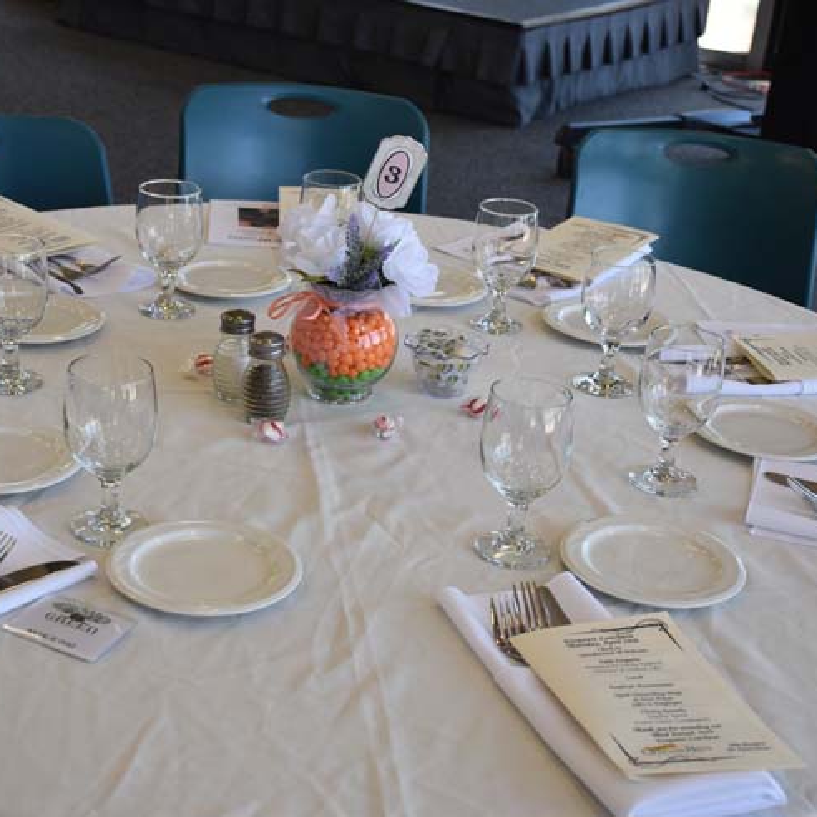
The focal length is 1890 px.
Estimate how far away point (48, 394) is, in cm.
189.9
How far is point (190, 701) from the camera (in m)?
1.458
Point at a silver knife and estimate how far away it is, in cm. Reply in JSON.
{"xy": [27, 575], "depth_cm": 156.6}
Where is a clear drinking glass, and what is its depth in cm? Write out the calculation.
Position in the image: (110, 435)
Endpoints: (105, 547), (112, 352)
Size in the image = √((112 - 105)² + (547 - 352)²) = 195 px
Actual size ≈ 16.6 cm
Distance = focal length × actual size / size in the image = 1890 × 16.6 / 195 = 160.9 cm
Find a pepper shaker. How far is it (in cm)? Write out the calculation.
Position in the image: (266, 379)
Endpoints: (264, 419), (268, 332)
Size in the image = √((268 - 264)² + (419 - 332)²) = 87 px
Actual size ≈ 8.4 cm
Distance = focal length × actual size / size in the image = 1890 × 8.4 / 87 = 182.5 cm
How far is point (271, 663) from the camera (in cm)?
150.4
